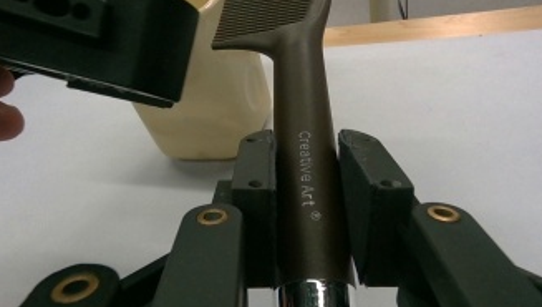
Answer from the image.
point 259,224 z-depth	0.07 m
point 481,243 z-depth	0.06 m
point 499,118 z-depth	0.25 m
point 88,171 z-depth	0.31 m
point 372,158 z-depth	0.08 m
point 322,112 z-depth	0.10 m
